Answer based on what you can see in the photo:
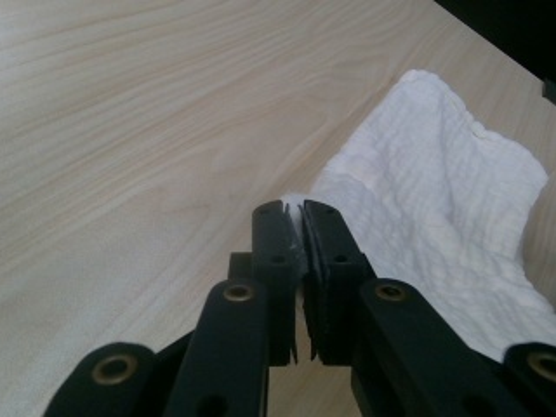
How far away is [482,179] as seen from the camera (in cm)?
27.4

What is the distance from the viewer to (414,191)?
244 mm

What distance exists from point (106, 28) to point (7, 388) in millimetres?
199

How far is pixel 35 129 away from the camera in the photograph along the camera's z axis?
169 millimetres

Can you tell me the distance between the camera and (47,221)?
5.89 inches

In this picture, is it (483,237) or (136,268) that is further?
(483,237)

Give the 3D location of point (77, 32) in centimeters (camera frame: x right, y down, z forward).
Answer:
(-11.6, -10.2, 21.1)

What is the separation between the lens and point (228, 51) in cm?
25.5

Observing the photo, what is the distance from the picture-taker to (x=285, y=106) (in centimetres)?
24.7

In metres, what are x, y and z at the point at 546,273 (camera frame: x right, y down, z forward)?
(0.178, 0.043, 0.260)

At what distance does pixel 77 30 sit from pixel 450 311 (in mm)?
259

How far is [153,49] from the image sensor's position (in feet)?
0.749

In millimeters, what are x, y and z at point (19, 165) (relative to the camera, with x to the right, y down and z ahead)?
(-112, -18, 157)

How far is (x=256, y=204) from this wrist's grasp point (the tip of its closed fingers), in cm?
8.4

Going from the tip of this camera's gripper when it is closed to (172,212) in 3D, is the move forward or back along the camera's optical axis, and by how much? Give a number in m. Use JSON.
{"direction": "forward", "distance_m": 0.060}

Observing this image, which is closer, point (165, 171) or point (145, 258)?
point (145, 258)

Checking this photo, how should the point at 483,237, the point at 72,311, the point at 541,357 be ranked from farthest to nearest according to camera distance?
the point at 483,237
the point at 72,311
the point at 541,357

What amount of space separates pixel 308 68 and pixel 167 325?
21.1cm

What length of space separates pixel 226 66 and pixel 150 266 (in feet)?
0.487

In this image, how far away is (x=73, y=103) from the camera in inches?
7.27

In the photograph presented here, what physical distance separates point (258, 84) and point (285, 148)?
5.4cm

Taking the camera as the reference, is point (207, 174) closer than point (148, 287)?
No

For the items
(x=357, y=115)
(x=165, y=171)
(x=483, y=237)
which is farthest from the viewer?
(x=357, y=115)

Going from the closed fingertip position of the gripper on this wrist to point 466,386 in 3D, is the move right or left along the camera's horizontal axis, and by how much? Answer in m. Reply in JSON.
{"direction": "right", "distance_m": 0.021}

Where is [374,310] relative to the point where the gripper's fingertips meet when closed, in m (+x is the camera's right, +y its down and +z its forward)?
(0.014, 0.010, -0.047)

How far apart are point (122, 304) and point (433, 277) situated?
15.9 cm

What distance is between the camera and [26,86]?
179 mm
